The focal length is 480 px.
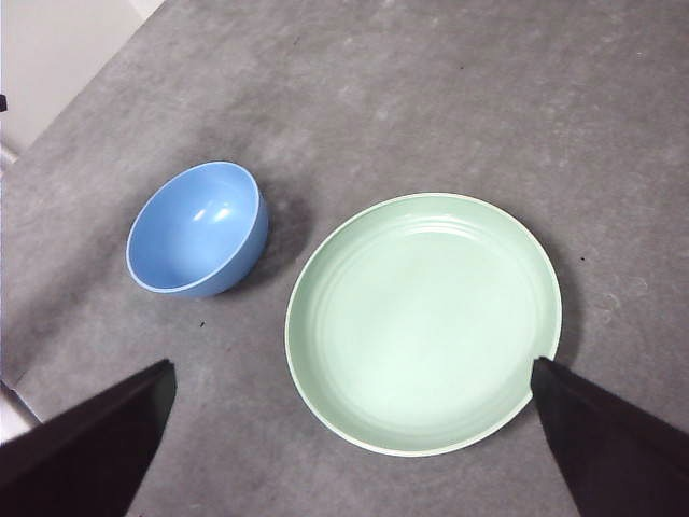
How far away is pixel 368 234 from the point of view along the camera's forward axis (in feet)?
1.342

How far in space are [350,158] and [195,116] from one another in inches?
9.77

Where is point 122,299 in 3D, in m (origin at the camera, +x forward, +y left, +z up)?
(0.498, 0.236, -0.044)

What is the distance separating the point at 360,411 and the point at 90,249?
389 mm

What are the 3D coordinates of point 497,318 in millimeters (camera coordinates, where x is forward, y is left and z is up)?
(351, -105, -44)

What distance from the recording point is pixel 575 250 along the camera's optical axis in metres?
0.357

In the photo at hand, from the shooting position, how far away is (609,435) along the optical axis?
89mm

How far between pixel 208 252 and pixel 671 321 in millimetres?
388

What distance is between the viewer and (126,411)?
0.100 m

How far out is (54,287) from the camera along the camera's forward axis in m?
0.545

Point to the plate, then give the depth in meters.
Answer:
(422, 321), 0.367 meters

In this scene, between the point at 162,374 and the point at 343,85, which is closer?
the point at 162,374

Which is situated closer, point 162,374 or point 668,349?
point 162,374

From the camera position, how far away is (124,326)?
0.479 meters

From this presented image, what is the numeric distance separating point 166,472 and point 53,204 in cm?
41.6

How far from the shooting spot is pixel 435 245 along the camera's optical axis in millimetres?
393

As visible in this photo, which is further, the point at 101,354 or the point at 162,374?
the point at 101,354

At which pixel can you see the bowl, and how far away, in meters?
(199, 228), 0.491 meters

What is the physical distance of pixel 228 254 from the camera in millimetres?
472
